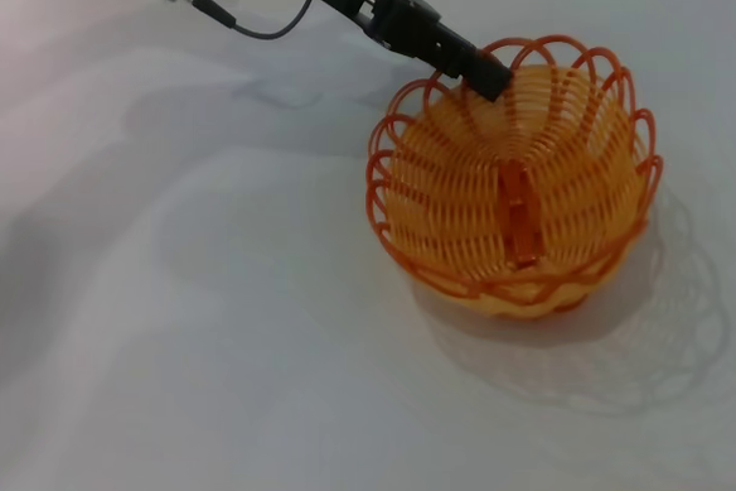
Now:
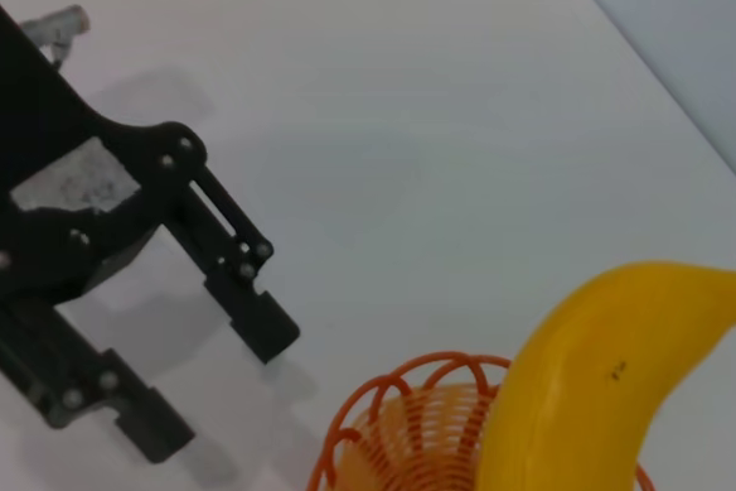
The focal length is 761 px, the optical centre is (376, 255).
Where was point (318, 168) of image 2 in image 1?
hidden
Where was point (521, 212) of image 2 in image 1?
[547, 9]
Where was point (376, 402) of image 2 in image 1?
[434, 86]
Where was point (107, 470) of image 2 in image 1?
[278, 180]
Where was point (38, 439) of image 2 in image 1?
[233, 175]
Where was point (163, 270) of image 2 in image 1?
[292, 91]
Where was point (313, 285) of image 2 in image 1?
[394, 78]
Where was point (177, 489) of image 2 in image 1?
[322, 181]
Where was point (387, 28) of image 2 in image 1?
out of view
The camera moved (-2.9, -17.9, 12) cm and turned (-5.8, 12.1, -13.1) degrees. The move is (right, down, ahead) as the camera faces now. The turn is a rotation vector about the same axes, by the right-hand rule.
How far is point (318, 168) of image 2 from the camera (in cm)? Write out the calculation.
Same point in image 1: hidden, so can't triangulate
Estimated depth ~ 39.4 cm
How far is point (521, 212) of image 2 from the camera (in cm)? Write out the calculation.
Same point in image 1: (547, 9)
Lens distortion: small
Without the rotation = (547, 9) rotated by (5.8, -12.1, 13.1) degrees = (448, -41)
Parallax in y = -41 - 212 = -253 px
Pixels from centre = -41 - 255 = -296 px
Depth = (focal length * move down - pixels from centre * move ahead) / parallax = (761 * (-17.9) - (-296) * 12) / (-253) = (-13621.9 - (-3552)) / (-253) = -10069.9 / (-253) = 39.8 cm
